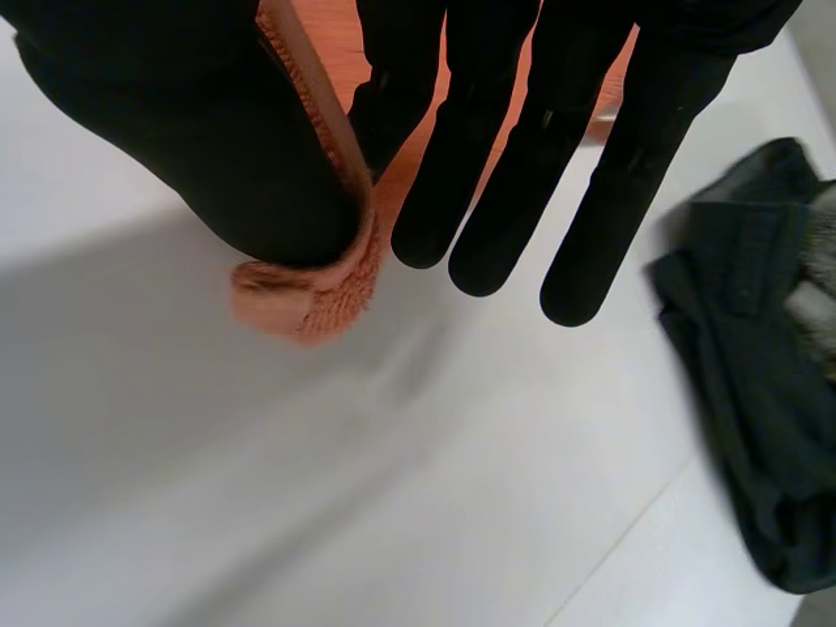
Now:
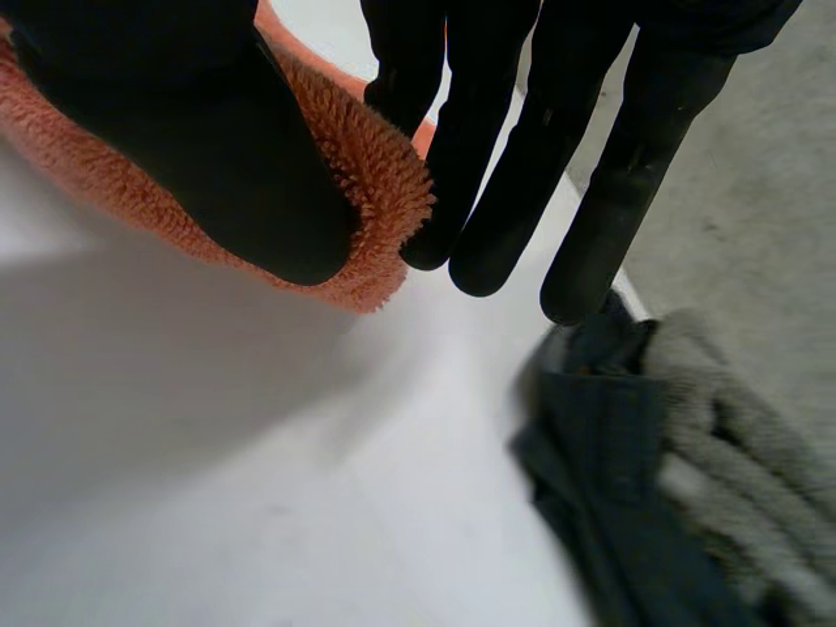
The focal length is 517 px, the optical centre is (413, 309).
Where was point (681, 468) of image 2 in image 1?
[814, 295]
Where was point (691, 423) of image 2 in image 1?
[831, 251]
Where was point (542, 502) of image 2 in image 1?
[666, 317]
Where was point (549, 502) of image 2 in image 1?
[672, 317]
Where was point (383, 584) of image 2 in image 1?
[514, 329]
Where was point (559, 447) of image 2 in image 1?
[692, 270]
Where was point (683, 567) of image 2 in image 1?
[794, 381]
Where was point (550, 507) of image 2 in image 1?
[673, 322]
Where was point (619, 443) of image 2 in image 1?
[749, 262]
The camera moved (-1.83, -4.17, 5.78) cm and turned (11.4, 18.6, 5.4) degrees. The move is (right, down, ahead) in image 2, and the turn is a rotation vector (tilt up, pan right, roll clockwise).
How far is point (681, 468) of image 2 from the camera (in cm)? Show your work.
Same point in image 1: (814, 295)
Lens distortion: small
With the camera's turn undone = (814, 295) rotated by (-11.4, -18.6, -5.4) degrees = (597, 368)
Shift in y = 368 - 468 = -100 px
Pixels from centre = 368 - 309 = 59 px
Depth = (focal length × move down - pixels from centre × move ahead) / shift = (517 × (-4.17) - 59 × 5.78) / (-100) = (-2155.89 - 341.02) / (-100) = -2496.91 / (-100) = 25.0 cm
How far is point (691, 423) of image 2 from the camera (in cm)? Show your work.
Same point in image 1: (831, 251)
Lens distortion: small
With the camera's turn undone = (831, 251) rotated by (-11.4, -18.6, -5.4) degrees = (602, 331)
Shift in y = 331 - 423 = -92 px
Pixels from centre = 331 - 309 = 22 px
Depth = (focal length × move down - pixels from centre × move ahead) / shift = (517 × (-4.17) - 22 × 5.78) / (-92) = (-2155.89 - 127.16) / (-92) = -2283.05 / (-92) = 24.8 cm
